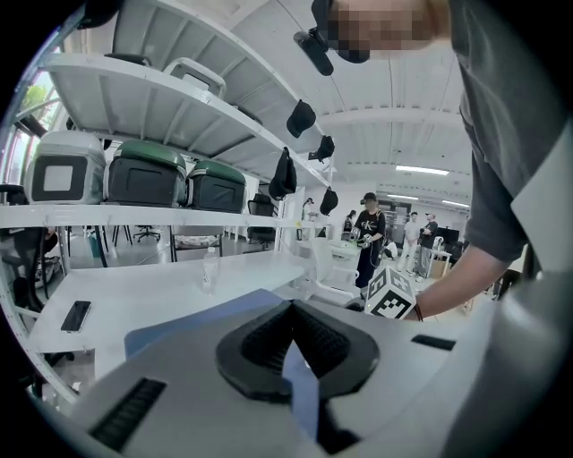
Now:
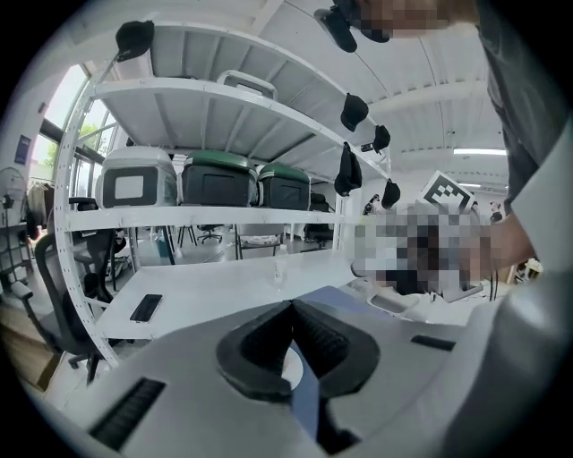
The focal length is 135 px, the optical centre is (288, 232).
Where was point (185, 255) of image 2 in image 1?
[120, 255]
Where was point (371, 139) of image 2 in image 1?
[316, 148]
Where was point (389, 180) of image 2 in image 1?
[328, 188]
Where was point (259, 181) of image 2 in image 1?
[189, 178]
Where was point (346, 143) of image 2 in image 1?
[285, 148]
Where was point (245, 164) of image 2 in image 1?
[175, 159]
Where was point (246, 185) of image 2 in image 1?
[173, 183]
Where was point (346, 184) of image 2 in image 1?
[280, 189]
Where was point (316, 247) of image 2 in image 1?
[259, 248]
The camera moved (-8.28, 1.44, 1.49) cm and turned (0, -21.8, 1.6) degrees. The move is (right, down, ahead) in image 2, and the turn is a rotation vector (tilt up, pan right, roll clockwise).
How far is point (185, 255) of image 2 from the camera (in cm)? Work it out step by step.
Same point in image 1: (120, 255)
Lens distortion: too large to triangulate
Estimated depth ≈ 204.7 cm
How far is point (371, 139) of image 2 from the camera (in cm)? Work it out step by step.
Same point in image 1: (316, 148)
Lens distortion: too large to triangulate
Estimated depth ≈ 105.6 cm
